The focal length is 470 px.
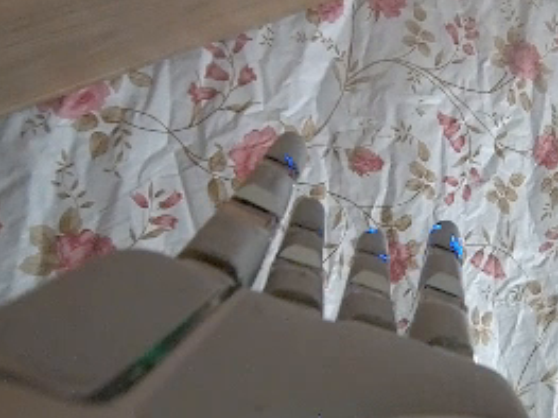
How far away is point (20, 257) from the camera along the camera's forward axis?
1.803ft

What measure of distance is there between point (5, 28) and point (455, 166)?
45.0 centimetres

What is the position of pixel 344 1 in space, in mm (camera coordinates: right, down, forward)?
(87, -246, 613)

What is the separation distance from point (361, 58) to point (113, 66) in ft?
0.88

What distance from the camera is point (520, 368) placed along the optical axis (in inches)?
22.49

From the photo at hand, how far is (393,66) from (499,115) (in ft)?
0.52

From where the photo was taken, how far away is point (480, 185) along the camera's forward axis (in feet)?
1.94

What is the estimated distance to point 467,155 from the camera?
59.3cm

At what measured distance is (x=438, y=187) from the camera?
1.911 ft

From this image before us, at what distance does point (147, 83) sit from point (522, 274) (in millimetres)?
499

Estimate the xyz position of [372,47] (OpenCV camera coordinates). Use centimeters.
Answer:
(12.1, -19.3, 60.7)

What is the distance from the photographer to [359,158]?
1.939ft

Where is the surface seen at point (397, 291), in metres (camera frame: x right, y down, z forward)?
(0.146, 0.095, 0.572)

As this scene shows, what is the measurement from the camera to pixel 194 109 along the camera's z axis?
1.904ft

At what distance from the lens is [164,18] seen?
0.49 m

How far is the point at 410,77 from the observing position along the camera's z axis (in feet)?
1.96

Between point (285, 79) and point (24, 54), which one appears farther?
point (285, 79)

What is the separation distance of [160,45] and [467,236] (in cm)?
40.3

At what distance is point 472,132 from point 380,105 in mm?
129
